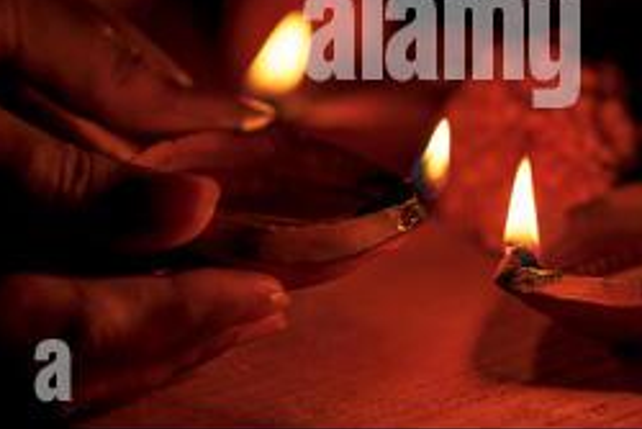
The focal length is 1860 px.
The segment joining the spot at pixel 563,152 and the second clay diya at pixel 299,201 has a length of 82 mm.
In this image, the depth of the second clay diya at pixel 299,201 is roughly 432 mm.
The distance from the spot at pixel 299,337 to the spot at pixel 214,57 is 175 mm.
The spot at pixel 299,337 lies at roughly 424 mm from the camera.
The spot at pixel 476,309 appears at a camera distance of 435 mm.
